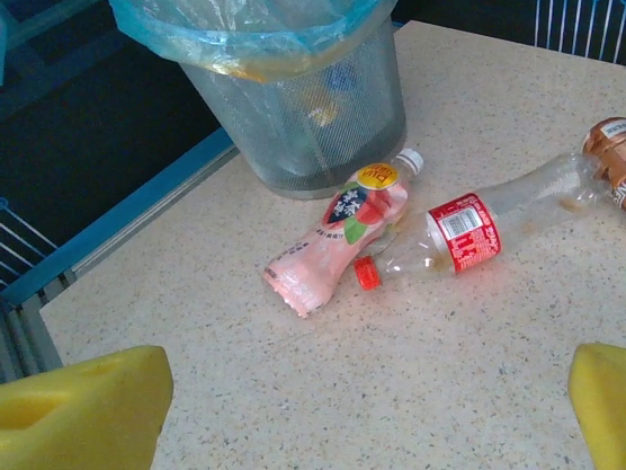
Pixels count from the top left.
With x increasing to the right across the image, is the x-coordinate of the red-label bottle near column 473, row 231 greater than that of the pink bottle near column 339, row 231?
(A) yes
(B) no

(A) yes

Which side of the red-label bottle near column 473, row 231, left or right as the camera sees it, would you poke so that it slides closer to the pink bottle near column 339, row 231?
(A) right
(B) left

(A) right

